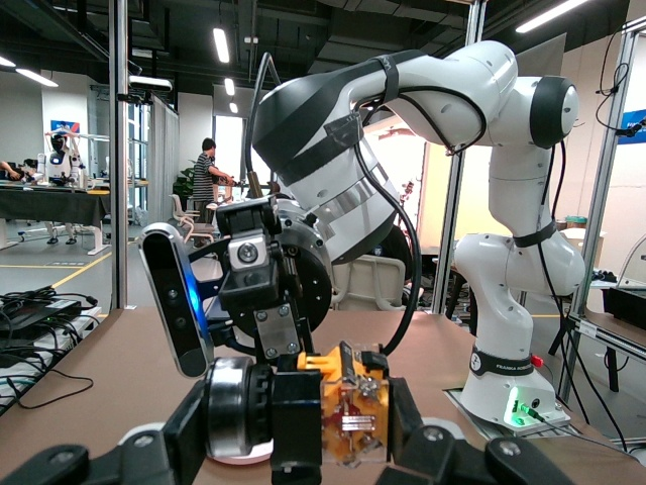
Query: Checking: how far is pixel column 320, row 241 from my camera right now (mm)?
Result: Close to 340 millimeters.
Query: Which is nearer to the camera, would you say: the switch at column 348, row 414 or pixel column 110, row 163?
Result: The switch at column 348, row 414, by the look of it.
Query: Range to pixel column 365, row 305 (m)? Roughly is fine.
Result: About 2.19 meters from the camera.
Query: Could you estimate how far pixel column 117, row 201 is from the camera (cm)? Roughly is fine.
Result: About 125 centimeters from the camera.
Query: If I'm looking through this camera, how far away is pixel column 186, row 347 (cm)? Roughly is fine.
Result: Approximately 28 centimeters.
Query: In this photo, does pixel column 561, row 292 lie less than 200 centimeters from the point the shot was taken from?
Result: Yes
